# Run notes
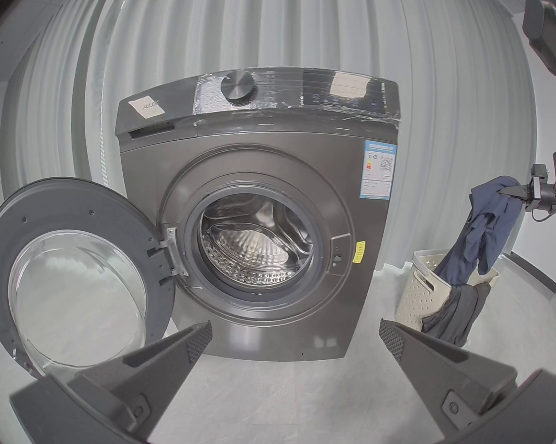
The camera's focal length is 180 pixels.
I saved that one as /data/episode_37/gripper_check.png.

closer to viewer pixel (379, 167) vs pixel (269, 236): pixel (379, 167)
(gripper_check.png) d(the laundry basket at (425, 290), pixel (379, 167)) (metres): 0.520
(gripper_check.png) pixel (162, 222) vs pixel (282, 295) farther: pixel (282, 295)
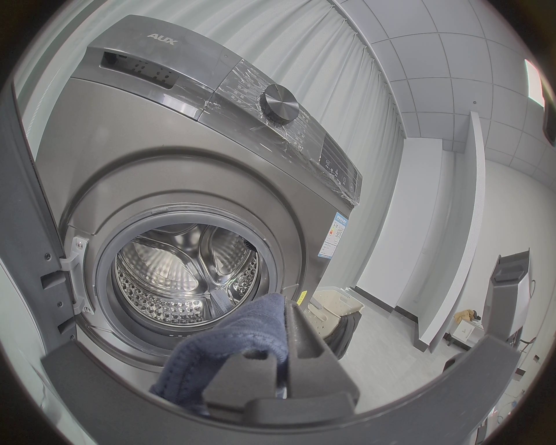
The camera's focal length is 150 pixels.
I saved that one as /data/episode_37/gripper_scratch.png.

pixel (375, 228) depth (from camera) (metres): 1.949
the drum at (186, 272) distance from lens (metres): 0.462
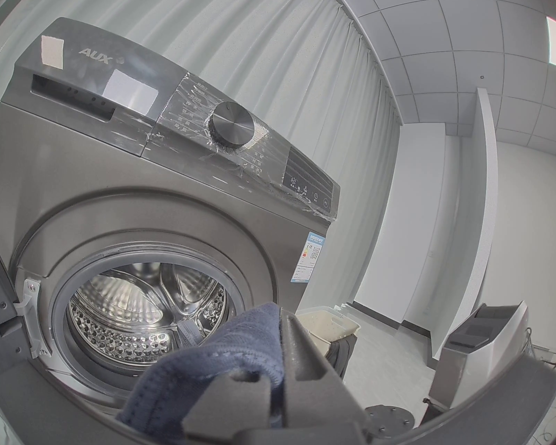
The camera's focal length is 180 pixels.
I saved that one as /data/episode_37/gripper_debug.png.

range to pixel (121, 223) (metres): 0.163
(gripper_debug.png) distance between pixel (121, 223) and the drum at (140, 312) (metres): 0.438
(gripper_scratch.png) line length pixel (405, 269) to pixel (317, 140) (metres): 2.414
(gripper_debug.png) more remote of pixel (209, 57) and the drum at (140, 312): pixel (209, 57)
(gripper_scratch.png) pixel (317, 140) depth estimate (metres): 0.239
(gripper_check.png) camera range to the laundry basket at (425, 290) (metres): 0.485
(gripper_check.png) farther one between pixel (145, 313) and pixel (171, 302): pixel (171, 302)
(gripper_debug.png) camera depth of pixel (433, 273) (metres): 1.800
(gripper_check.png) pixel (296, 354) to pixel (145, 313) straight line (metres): 0.474
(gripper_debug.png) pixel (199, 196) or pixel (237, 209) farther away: pixel (237, 209)
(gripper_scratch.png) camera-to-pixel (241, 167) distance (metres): 0.189
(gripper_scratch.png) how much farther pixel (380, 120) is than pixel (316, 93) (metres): 0.530
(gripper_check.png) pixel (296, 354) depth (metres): 0.507
